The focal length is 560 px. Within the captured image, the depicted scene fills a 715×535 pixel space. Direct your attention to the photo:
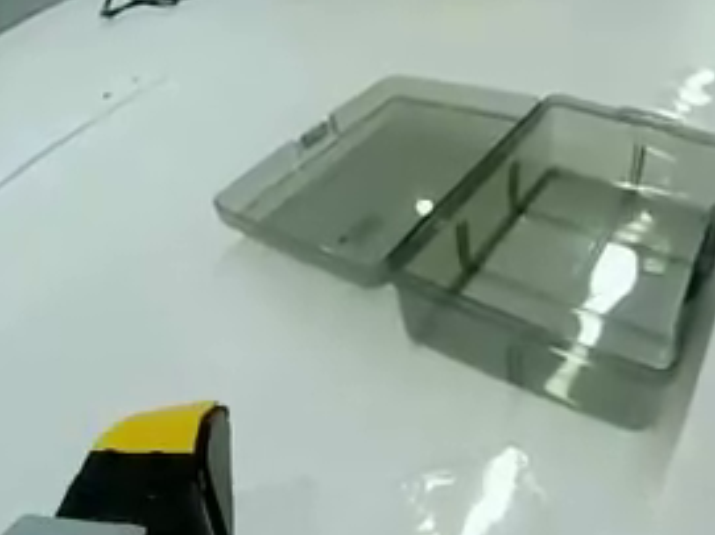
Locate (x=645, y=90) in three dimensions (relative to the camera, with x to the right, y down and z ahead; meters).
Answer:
(0.217, -0.134, 0.367)

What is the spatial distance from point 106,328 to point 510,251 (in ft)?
0.714

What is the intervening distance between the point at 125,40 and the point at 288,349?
0.544 m

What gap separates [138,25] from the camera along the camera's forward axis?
2.167ft

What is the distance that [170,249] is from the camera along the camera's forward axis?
31.6 centimetres

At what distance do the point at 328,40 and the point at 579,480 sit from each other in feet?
1.491

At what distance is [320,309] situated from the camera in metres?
0.267

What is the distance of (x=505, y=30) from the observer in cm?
48.0

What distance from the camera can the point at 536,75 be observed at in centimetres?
40.4

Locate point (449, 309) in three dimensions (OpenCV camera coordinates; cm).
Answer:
(3.3, 1.5, 20.2)

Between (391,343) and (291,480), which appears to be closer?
(291,480)

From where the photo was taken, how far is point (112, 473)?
0.289ft

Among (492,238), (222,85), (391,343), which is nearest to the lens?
(391,343)

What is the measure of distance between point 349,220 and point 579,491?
0.158 metres

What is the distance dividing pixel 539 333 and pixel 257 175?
0.598 ft

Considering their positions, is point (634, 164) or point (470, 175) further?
point (634, 164)

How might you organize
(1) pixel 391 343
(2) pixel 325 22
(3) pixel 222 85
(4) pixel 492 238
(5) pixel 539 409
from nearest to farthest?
(5) pixel 539 409
(1) pixel 391 343
(4) pixel 492 238
(3) pixel 222 85
(2) pixel 325 22

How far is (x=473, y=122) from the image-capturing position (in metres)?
0.320

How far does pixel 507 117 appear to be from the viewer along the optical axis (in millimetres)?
311

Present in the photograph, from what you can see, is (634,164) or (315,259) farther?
(634,164)

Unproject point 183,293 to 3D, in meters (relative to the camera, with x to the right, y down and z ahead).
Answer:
(-0.094, 0.017, 0.289)

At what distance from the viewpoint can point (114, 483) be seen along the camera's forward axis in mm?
86

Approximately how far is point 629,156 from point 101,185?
0.356 meters
